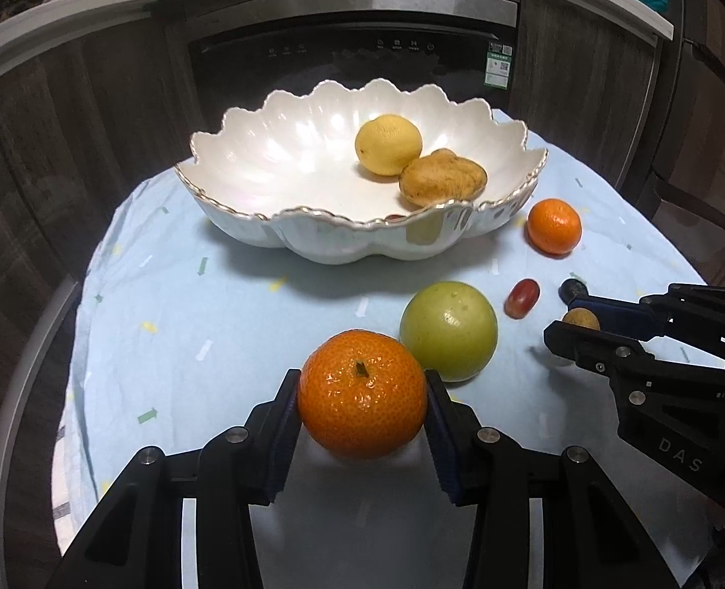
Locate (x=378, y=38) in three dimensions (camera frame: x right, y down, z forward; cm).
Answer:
(2.6, -41.9, 37.6)

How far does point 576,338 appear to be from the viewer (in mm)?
119

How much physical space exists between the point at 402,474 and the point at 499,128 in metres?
0.28

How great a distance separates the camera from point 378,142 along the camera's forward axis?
0.23 metres

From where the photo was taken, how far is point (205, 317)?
0.564 feet

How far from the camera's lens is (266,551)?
9.2 centimetres

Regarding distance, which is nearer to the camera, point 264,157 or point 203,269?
point 203,269

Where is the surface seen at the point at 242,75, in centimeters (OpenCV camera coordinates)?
(-21.8, -40.3, 43.2)

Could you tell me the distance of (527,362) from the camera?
150 millimetres

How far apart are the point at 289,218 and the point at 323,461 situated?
0.11 meters

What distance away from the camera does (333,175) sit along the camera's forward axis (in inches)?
10.59

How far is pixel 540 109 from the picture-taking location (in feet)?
1.39

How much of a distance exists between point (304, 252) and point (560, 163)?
0.34m

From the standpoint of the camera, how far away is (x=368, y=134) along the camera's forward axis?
0.23 metres

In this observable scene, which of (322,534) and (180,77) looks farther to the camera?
(180,77)

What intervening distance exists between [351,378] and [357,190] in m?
0.20

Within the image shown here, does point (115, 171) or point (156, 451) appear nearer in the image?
point (156, 451)

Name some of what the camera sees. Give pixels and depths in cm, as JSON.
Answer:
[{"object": "mandarin", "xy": [362, 393], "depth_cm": 8.9}, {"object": "lemon", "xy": [388, 144], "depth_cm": 22.6}, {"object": "green fruit", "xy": [449, 330], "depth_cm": 12.2}, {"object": "scalloped bowl", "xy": [275, 228], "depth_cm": 13.8}]
